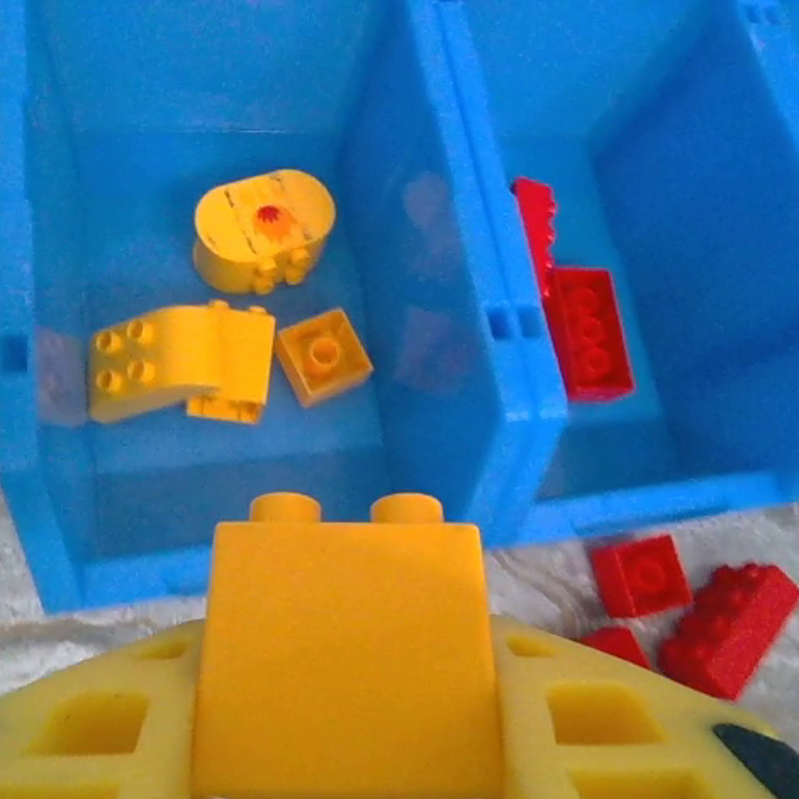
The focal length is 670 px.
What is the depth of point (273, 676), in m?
0.070
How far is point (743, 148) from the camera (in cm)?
28.2
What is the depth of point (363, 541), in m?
0.077
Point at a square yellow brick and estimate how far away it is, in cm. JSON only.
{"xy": [348, 691], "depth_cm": 7.0}
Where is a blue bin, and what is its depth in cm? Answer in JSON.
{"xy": [133, 106], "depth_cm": 30.7}
